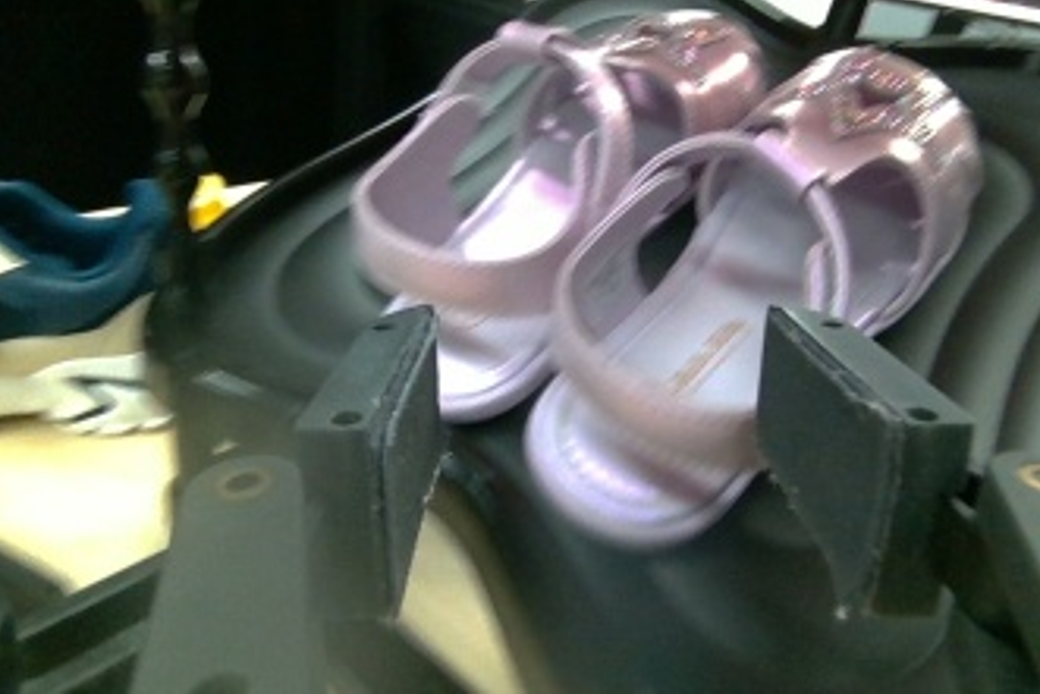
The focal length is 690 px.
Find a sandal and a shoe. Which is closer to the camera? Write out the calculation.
Sandal: at (871, 117), depth ≈ 18.8 cm
Shoe: at (10, 277), depth ≈ 26.5 cm
Depths: 18.8 < 26.5
Answer: sandal
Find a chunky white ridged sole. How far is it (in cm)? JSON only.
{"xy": [61, 378], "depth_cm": 28.9}
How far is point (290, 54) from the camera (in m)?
1.55
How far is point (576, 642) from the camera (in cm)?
13.7
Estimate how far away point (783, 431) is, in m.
0.09
